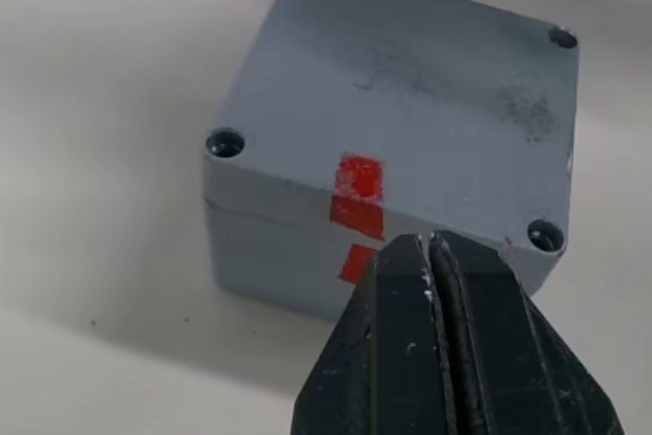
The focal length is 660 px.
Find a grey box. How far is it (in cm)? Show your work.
Location: (442, 94)
Endpoints: (223, 109), (569, 208)
Span in the image = √((569 - 223)² + (208 - 109)²) = 360 px
Real span ≈ 7.4 cm
Depth = focal length × real span / span in the image = 660 × 7.4 / 360 = 13.6 cm
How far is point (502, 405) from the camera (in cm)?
6.0
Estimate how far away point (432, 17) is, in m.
0.151
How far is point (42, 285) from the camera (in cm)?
16.9
